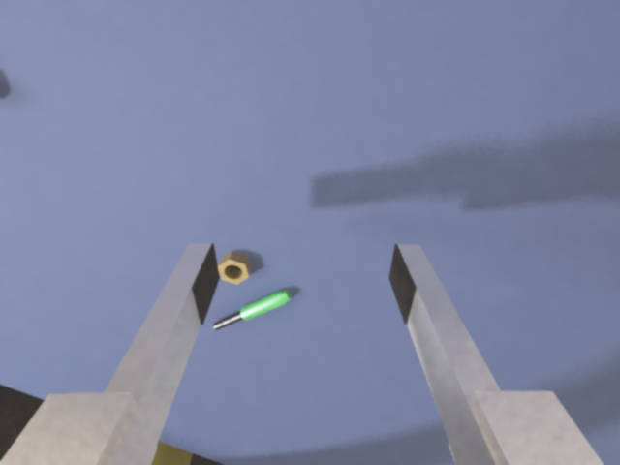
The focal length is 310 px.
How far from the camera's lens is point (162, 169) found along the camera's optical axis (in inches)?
7.26

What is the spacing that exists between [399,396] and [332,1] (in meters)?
0.329

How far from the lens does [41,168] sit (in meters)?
0.185

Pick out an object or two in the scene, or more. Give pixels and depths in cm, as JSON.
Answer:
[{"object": "plug", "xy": [256, 308], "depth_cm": 23.3}, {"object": "nut", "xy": [232, 272], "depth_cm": 22.2}]

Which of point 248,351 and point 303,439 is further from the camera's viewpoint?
point 303,439

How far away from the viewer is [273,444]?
0.370 meters

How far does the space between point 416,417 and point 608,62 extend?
335 mm

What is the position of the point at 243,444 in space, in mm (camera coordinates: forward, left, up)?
(370, 79, -251)

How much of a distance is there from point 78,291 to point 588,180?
13.93 inches

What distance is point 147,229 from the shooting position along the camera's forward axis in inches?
8.16

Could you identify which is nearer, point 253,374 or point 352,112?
point 352,112

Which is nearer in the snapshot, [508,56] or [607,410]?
[508,56]

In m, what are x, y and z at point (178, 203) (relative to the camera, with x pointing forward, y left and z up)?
(0.197, 0.083, 0.018)

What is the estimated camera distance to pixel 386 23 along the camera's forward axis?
5.70 inches

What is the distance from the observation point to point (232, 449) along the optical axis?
1.243 ft

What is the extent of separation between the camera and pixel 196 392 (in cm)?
31.2

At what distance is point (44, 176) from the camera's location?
18.8 centimetres

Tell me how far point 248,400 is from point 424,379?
0.176 meters
